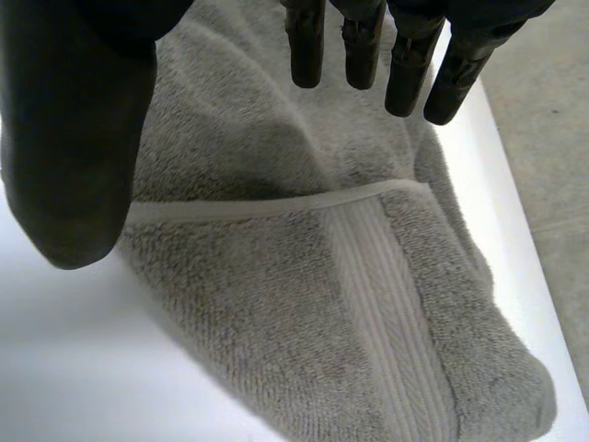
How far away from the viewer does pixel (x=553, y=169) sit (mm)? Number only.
648

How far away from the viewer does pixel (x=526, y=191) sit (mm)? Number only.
671

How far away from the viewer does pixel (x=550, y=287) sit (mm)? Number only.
597

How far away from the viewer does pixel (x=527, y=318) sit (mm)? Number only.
494

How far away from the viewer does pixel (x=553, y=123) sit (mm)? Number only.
670

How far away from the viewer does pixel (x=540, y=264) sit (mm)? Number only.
617

